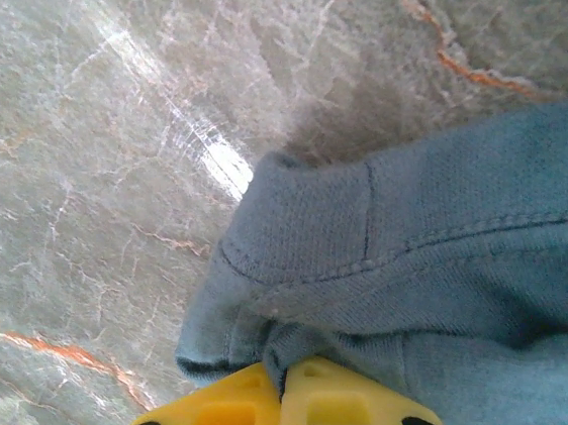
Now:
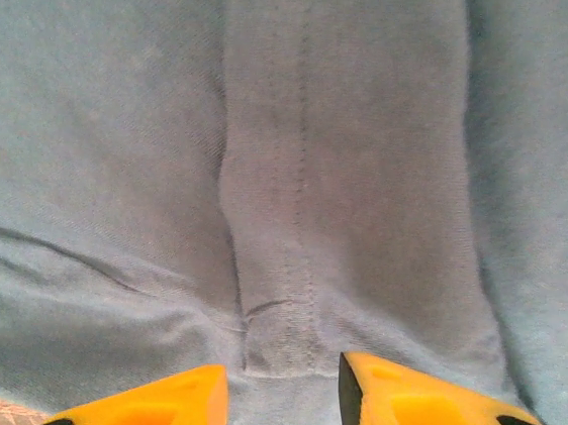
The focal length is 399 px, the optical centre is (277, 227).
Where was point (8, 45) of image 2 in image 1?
out of view
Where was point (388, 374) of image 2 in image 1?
on the gripper
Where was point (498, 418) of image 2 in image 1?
on the gripper
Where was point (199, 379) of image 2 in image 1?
on the gripper
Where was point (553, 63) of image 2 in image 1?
out of view
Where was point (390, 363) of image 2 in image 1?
on the gripper
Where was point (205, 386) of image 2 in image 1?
on the gripper
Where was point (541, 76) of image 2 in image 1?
out of view
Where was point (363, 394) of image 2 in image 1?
on the gripper
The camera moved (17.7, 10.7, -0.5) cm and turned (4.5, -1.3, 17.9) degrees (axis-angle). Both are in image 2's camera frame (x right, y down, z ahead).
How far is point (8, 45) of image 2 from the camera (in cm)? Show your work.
In image 1: out of view, so can't triangulate
Estimated depth ≈ 9.8 cm
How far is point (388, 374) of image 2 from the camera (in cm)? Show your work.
In image 1: it moves with the camera, so can't triangulate
Estimated depth ≈ 8.0 cm
